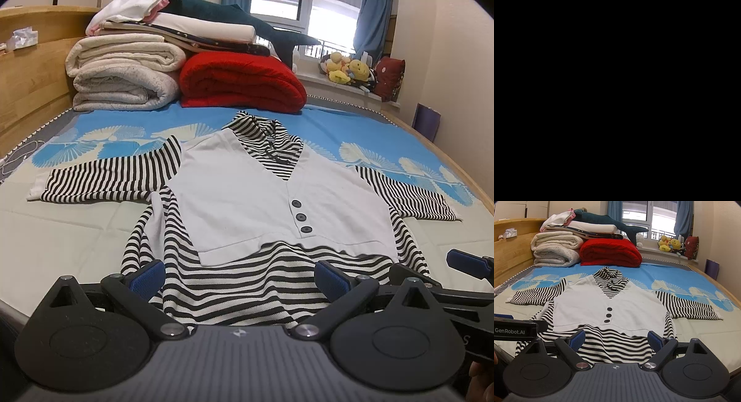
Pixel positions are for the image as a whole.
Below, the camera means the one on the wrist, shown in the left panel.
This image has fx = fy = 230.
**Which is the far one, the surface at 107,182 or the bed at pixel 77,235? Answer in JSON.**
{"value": "surface at 107,182"}

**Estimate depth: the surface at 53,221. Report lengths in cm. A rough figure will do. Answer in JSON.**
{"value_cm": 35}

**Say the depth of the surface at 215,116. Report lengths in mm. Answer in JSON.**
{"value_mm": 856}

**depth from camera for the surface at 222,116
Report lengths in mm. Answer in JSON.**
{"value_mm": 863}

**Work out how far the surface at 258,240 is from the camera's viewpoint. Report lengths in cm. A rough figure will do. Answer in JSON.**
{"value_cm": 37}

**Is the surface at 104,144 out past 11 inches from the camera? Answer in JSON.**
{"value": true}

